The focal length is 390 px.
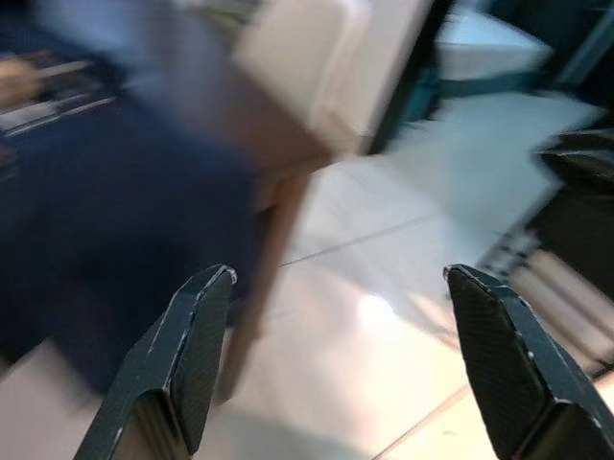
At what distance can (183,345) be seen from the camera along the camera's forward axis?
0.075 metres

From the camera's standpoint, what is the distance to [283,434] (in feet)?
2.867

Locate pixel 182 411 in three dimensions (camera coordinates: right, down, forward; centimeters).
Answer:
(-2.3, 3.4, 7.3)

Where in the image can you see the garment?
(86, 211)

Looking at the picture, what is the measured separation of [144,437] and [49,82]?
0.360 m

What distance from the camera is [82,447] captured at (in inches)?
2.57

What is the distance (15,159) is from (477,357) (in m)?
0.297

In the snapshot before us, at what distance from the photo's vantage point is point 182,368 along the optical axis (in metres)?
0.073

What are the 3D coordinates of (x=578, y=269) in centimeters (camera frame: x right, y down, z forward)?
(69.5, 10.2, 98.9)

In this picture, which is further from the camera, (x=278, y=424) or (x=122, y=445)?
(x=278, y=424)

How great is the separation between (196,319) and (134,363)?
1.5cm

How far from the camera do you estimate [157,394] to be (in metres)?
0.066

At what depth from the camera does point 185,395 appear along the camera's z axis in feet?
0.243

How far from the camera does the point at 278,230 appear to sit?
0.512 meters

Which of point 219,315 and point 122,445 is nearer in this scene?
point 122,445

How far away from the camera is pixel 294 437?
34.43 inches

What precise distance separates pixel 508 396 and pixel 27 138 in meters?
0.325

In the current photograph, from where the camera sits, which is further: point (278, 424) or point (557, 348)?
point (278, 424)
